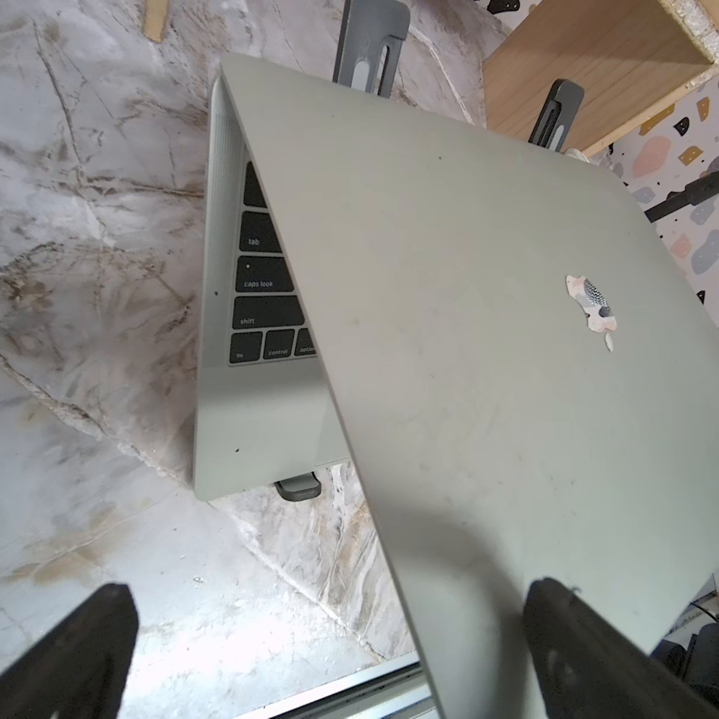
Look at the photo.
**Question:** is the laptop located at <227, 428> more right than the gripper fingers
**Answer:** no

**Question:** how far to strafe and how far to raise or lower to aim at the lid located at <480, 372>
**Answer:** right by 4.7 cm, then up by 3.0 cm

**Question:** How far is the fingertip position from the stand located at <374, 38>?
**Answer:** 19.8 cm

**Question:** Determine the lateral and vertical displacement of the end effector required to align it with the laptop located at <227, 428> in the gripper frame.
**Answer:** left by 6.1 cm, then down by 4.3 cm

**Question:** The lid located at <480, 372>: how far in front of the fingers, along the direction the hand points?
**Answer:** 5.3 cm

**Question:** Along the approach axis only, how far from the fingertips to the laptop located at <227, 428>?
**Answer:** 13.2 cm

